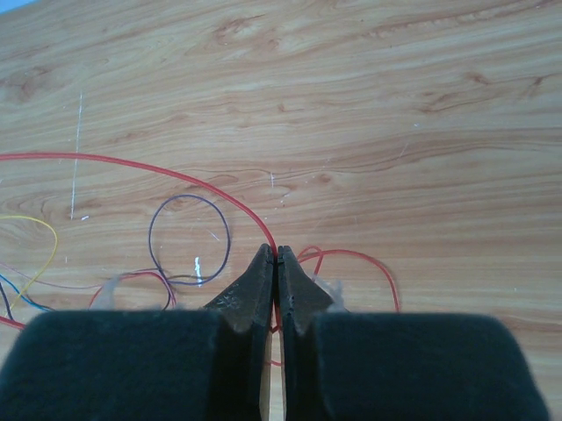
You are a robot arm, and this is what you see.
In the actual world, the point at (522, 174) is how far from the point at (324, 238)?
A: 0.103 m
B: 0.147 m
C: 0.072 m
D: 0.050 m
B: 0.147 m
In the actual world, the point at (94, 263) is how far from the point at (154, 296)?
A: 0.058 m
B: 0.039 m
C: 0.125 m
D: 0.085 m
D: 0.085 m
In the actual world, the point at (25, 166) is how far from the point at (299, 46)?
A: 0.363 m
B: 0.519 m
A: 0.363 m
